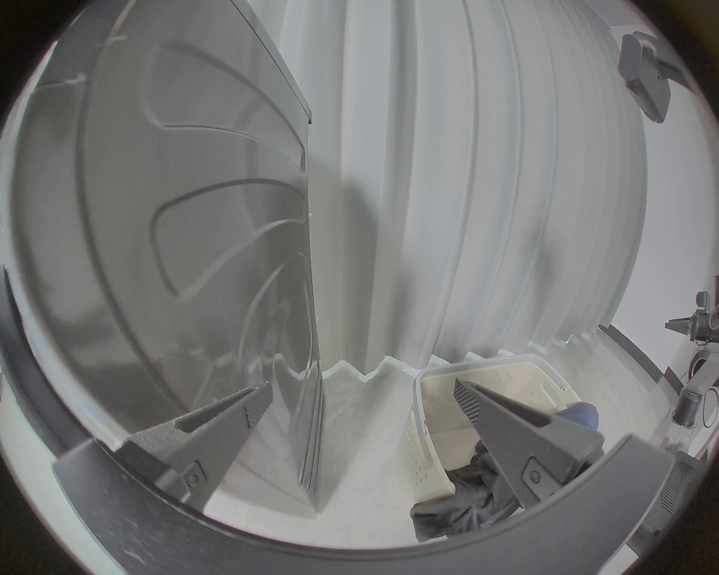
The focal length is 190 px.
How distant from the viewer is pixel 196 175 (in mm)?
76

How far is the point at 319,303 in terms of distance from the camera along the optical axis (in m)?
0.61

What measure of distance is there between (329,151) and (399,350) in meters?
0.75

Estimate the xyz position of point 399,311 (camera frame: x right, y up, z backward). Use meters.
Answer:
(0.148, -0.090, -0.722)

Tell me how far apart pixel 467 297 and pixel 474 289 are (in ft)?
0.13

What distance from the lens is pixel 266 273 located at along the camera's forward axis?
7.16 inches

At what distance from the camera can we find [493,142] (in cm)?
43.3

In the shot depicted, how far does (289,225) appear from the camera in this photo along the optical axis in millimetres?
244

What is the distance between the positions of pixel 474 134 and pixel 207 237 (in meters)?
0.62

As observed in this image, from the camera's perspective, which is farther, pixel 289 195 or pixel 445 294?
pixel 445 294

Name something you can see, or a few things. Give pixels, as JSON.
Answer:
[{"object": "machine", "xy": [172, 224]}, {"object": "basket", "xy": [486, 383]}]

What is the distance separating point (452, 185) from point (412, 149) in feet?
0.52

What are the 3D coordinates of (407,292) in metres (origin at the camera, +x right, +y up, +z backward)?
(0.170, -0.020, -0.674)

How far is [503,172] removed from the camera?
1.481 ft

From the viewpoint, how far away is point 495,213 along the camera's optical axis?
20.17 inches

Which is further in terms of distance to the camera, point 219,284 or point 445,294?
point 445,294

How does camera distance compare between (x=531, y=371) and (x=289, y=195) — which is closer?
(x=289, y=195)

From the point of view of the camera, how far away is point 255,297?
16.0 centimetres
